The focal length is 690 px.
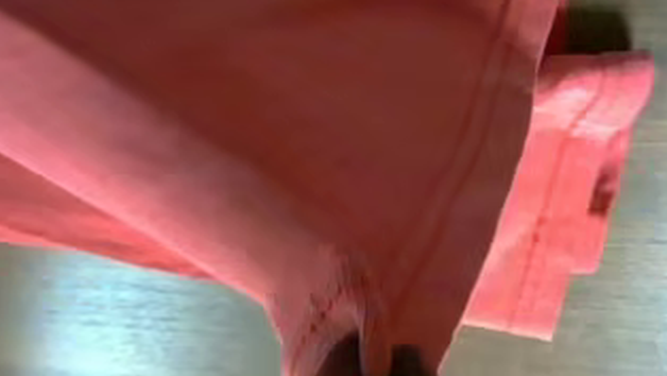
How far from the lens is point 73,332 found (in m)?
0.441

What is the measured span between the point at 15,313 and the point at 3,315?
1.2 cm

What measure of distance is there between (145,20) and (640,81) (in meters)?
0.205

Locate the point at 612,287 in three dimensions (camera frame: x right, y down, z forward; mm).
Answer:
(131, 47, 313)

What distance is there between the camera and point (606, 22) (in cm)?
27.1

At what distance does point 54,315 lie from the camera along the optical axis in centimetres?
44.1

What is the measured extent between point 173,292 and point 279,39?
0.588ft

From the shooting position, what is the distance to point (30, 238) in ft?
1.338

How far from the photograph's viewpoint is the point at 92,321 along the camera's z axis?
432 mm

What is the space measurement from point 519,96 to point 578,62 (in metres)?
0.030

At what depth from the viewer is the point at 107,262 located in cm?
40.8

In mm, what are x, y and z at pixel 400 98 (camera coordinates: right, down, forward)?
(26, -34, 268)

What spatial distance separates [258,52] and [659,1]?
160 millimetres

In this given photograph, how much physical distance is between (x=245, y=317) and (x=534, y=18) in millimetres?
227

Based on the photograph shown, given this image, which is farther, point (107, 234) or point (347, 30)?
point (107, 234)

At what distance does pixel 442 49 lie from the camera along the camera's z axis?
0.274m

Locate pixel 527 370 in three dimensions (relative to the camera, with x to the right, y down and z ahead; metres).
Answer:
(0.100, 0.094, 0.347)

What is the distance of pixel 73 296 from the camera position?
42.8 cm

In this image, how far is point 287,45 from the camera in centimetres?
28.7

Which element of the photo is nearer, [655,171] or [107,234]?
[655,171]
